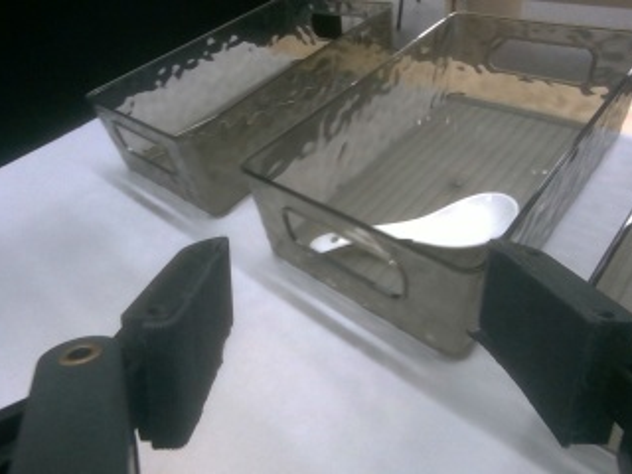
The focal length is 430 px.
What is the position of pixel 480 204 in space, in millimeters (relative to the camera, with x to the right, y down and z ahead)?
(106, -21, 276)

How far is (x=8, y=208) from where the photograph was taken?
402mm

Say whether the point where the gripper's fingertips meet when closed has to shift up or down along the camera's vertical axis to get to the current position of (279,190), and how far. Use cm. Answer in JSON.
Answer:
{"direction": "up", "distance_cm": 3.2}

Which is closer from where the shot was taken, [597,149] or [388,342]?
[388,342]

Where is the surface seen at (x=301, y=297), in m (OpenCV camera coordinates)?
(-0.009, 0.039, 0.276)

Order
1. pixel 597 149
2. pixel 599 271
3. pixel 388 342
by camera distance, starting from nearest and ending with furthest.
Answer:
1. pixel 599 271
2. pixel 388 342
3. pixel 597 149

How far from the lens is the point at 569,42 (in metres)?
0.328

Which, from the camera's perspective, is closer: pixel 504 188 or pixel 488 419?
pixel 488 419

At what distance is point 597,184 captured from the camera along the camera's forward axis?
305 millimetres

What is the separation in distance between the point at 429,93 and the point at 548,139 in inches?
4.24

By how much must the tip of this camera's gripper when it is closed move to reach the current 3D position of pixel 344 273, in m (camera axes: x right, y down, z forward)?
(0.007, 0.014, 0.133)

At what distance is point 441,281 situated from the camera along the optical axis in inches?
7.46

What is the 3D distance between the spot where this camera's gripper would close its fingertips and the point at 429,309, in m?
0.112

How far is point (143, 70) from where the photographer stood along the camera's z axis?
39.7 centimetres

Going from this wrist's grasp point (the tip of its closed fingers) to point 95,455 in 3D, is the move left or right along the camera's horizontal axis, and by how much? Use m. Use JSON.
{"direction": "left", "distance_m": 0.033}

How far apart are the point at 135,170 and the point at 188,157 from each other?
5.09 inches

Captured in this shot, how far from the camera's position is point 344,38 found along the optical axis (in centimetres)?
37.4

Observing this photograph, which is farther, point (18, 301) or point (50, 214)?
point (50, 214)

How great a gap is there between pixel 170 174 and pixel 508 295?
310mm

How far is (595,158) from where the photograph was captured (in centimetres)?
29.4

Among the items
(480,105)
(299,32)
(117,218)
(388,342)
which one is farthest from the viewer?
(299,32)

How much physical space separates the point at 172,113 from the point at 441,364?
35.8 cm

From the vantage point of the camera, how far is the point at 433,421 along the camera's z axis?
0.209 meters

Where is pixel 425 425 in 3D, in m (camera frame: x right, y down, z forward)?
(0.053, 0.092, 0.209)

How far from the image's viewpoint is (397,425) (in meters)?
0.211

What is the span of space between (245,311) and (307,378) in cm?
6.4

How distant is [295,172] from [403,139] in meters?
0.130
